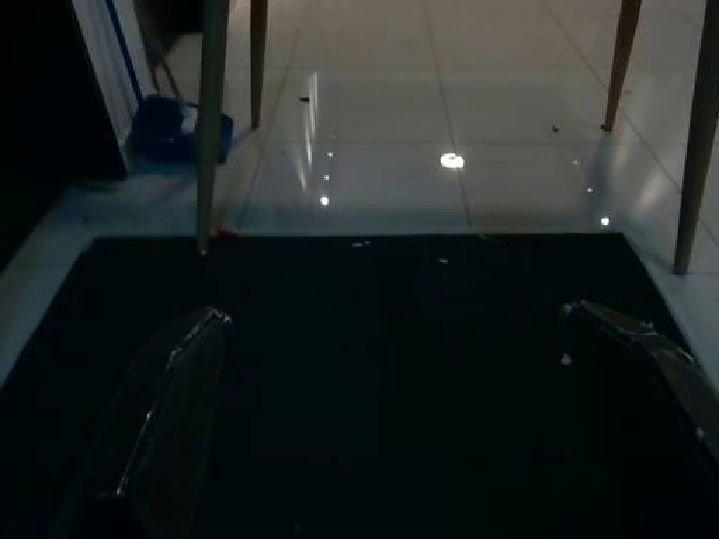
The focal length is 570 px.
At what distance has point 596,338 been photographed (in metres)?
0.097

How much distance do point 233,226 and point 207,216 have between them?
135 mm

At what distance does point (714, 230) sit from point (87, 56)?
1.515 m

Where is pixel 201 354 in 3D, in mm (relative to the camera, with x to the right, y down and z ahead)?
(-26, 14, 97)

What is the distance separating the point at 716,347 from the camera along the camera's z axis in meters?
1.086

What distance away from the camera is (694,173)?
111.2 cm

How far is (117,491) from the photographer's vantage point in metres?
0.068

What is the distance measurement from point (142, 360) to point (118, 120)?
1562 millimetres

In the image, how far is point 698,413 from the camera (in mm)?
75

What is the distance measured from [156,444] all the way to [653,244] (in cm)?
141.8

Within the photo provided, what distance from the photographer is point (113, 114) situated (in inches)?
57.18

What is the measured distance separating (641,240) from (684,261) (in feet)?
0.403

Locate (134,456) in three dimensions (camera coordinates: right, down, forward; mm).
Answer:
(-28, 23, 72)

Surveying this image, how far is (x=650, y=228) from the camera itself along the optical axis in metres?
1.353

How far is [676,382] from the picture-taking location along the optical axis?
80 mm

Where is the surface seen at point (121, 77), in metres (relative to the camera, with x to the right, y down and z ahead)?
(-0.623, -0.503, 1.490)

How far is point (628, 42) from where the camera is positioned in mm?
1457
